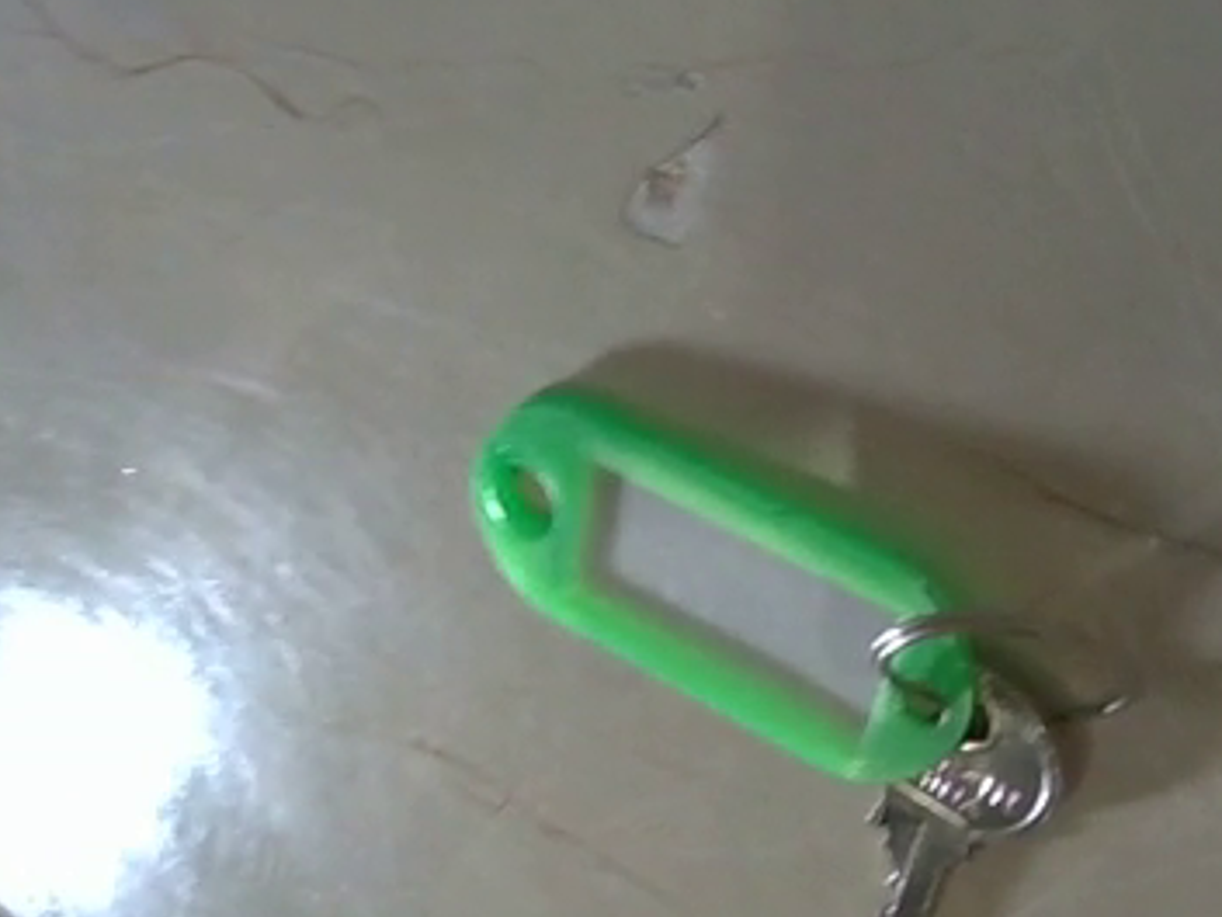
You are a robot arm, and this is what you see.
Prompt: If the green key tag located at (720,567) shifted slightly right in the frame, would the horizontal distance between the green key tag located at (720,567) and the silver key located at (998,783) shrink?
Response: Yes.

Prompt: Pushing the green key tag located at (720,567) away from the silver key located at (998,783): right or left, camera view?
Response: Left.

